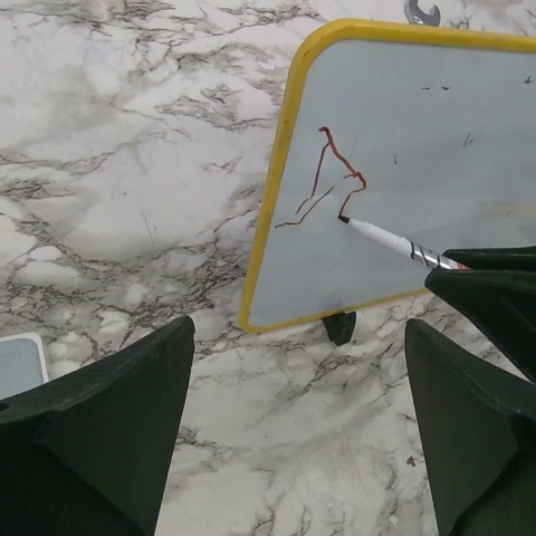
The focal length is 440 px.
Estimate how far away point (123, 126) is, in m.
0.324
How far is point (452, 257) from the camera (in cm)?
23.5
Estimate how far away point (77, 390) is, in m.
0.086
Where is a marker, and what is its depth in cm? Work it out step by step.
Position in the image: (402, 246)
Opposite edges: (338, 217), (452, 268)
Size in the image = √((452 - 338)² + (268 - 217)²) = 125 px
Real size ≈ 6.7 cm
Distance from the camera = focal length · real size / size in the image = 440 · 6.7 / 125 = 23.6 cm
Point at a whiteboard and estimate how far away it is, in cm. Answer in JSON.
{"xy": [479, 144], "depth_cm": 24.4}
